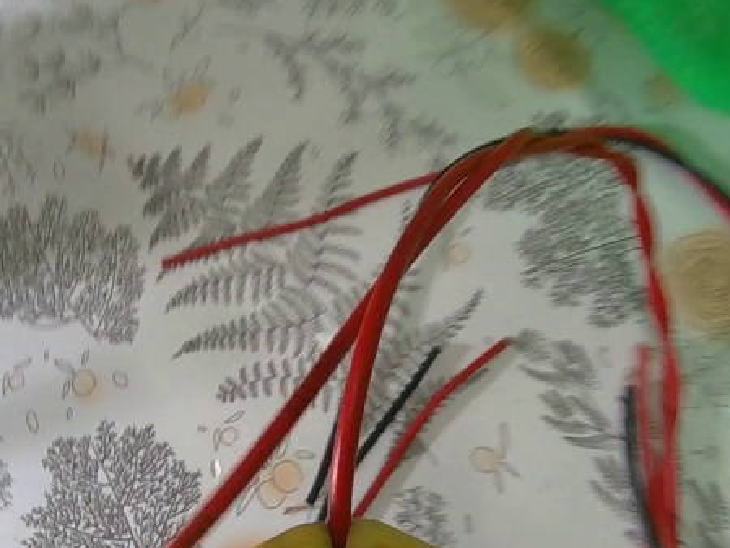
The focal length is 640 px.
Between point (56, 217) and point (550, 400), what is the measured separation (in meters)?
0.197

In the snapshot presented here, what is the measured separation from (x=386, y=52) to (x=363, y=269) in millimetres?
92

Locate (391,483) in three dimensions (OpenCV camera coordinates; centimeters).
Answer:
(0.9, 7.0, 20.9)

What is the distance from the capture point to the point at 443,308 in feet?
0.747

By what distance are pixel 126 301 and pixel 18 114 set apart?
9.8cm

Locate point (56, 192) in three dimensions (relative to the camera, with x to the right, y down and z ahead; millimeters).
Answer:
(-122, -32, 246)

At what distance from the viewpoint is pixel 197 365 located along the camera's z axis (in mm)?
223

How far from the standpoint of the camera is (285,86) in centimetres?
25.9

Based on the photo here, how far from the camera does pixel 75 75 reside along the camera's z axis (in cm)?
26.4

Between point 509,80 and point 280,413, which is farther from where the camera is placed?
point 509,80

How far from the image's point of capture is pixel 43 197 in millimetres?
246

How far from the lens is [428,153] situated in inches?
9.74

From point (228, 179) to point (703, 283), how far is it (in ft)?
0.581

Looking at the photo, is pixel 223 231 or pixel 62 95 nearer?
pixel 223 231

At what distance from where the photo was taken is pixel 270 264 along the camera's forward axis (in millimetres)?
235

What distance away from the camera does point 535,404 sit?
21.6cm

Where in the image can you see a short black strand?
[374,431]

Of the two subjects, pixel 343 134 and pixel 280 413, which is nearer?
pixel 280 413
